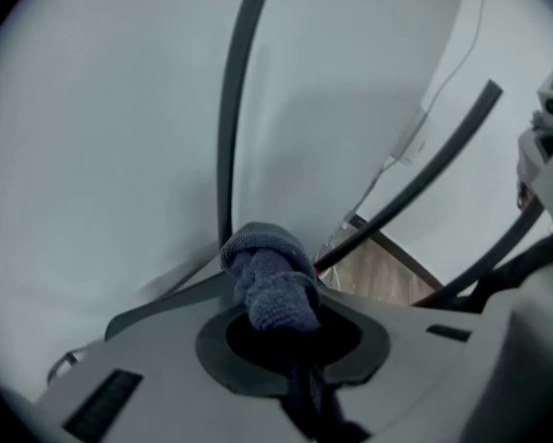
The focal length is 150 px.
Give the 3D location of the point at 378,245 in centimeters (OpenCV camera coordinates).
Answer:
(64.5, 16.4, 82.2)

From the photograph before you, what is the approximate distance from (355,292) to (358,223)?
1.378 feet

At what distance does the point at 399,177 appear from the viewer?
23.96 inches

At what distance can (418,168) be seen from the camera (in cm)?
53.4

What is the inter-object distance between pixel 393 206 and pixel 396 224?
901 mm

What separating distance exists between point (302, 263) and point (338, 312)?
0.036 m

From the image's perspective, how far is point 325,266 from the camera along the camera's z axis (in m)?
0.134

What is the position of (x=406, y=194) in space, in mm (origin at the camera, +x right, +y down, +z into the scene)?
(76, -15, 68)

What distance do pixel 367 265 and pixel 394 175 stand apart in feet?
1.650

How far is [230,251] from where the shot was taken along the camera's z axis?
95 millimetres

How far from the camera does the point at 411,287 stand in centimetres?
67.6

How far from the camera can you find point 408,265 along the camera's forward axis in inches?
29.76

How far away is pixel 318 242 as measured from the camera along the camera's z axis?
0.129 m

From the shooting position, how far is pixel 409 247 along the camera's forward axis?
72.3 centimetres
